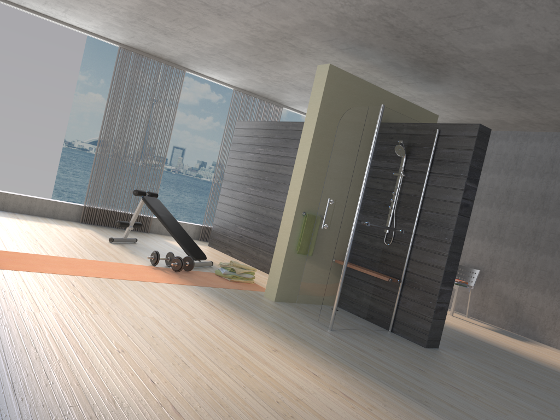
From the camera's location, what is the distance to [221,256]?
7.34 meters

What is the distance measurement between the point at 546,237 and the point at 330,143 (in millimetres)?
3422

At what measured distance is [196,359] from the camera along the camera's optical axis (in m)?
2.92

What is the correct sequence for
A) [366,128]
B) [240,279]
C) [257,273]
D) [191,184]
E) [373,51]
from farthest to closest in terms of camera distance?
[191,184]
[257,273]
[240,279]
[373,51]
[366,128]

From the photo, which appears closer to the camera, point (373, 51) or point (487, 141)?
point (487, 141)

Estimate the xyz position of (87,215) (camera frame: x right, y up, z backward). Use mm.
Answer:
(-2943, -88, -7405)

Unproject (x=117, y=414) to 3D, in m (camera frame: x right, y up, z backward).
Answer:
(-0.70, -0.87, -2.08)

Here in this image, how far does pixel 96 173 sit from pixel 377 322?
4.88m

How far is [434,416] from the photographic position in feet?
9.48

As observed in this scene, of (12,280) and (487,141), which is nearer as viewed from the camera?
(12,280)

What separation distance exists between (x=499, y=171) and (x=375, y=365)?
15.1ft

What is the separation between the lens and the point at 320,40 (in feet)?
16.7

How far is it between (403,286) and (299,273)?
3.53ft

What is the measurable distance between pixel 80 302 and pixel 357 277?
2.36 m

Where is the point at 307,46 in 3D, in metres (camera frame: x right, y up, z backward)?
(0.31, 1.81, -5.37)

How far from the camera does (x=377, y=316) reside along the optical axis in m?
4.70

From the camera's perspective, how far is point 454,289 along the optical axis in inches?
289

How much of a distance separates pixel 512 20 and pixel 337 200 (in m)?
2.03

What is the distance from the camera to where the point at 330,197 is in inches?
183

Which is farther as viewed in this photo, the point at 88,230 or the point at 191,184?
the point at 191,184

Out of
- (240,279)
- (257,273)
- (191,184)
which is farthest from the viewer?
(191,184)

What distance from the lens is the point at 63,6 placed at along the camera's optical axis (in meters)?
6.04

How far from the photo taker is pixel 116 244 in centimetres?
626
